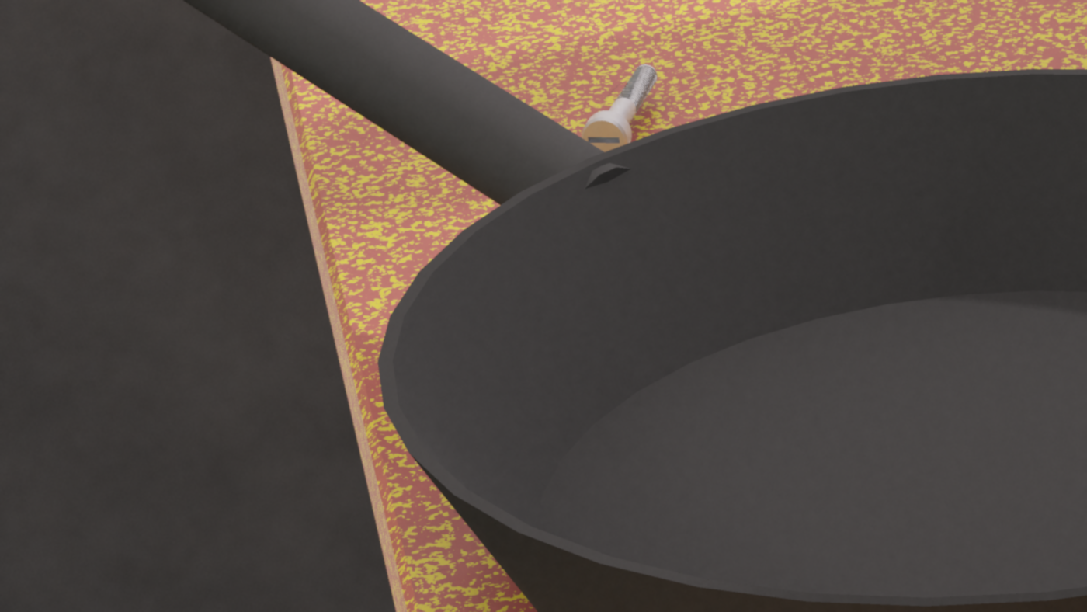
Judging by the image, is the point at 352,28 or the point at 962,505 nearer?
the point at 962,505

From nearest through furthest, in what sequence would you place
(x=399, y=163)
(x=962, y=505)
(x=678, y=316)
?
(x=962, y=505), (x=678, y=316), (x=399, y=163)

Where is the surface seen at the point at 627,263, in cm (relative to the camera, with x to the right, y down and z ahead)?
(1.8, -0.9, 98.1)

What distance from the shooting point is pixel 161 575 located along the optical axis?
2109 mm

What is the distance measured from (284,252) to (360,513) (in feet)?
0.448

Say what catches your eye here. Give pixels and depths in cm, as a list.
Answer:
- bolt (620, 113): 110.3 cm

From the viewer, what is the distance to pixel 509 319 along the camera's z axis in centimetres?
95.4

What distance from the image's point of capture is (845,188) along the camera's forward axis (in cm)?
100.2

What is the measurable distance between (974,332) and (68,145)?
1079 millimetres

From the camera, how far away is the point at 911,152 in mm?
1004

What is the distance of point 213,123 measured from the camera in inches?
79.60

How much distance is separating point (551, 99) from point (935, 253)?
163mm

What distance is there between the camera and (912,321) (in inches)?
39.04

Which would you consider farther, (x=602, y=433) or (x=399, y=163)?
(x=399, y=163)

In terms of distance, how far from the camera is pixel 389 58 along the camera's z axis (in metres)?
1.023

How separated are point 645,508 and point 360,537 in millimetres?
1196

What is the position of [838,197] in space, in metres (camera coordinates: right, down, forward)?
(0.064, -0.024, 1.002)

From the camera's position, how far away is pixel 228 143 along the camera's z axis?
79.79 inches
